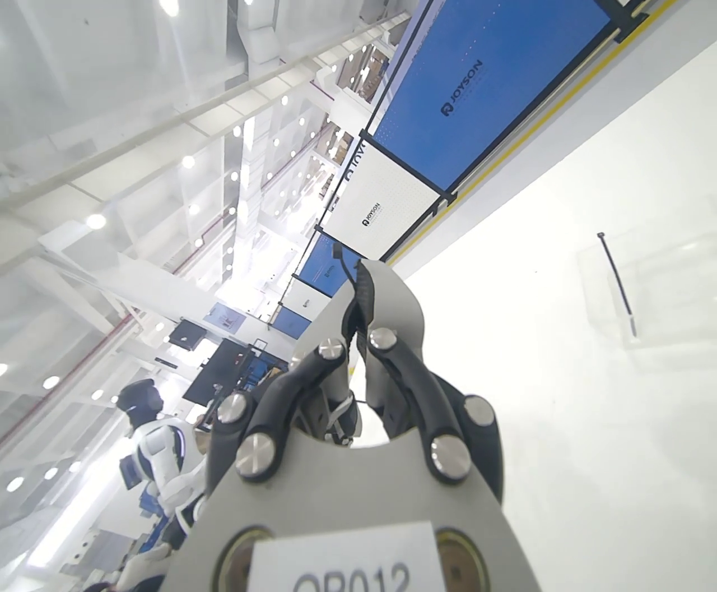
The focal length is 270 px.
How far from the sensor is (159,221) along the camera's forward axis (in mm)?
6571

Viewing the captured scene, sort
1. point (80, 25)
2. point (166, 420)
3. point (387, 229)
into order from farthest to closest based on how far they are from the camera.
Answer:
point (80, 25) → point (387, 229) → point (166, 420)

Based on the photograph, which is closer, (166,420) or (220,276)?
(166,420)

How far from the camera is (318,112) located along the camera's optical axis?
347.45 inches

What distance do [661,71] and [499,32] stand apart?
3.084 feet

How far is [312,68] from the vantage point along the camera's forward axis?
7.686 metres

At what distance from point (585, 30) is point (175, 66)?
308.49 inches

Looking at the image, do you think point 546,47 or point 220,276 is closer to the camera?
point 546,47

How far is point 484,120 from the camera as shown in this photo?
1.981m

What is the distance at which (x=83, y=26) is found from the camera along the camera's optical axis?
4166 mm

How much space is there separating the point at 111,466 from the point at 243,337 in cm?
535.8

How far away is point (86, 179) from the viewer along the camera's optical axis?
5.010m

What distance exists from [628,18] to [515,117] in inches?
26.09

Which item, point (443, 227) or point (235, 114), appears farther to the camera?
point (235, 114)

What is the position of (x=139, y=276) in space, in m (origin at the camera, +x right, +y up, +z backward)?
(-4.739, 0.127, -5.238)

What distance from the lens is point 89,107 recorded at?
4.867 m

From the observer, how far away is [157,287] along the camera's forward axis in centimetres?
526.4

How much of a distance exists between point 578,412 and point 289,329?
5.504 meters

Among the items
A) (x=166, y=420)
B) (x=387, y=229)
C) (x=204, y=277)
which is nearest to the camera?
(x=166, y=420)

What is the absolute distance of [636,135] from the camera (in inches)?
12.78

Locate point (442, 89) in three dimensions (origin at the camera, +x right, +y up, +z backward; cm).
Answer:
(59.8, 145.4, -190.5)

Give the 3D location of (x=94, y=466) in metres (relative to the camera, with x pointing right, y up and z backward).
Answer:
(-6.835, -4.682, -6.212)

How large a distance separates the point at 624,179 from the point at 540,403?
0.952ft
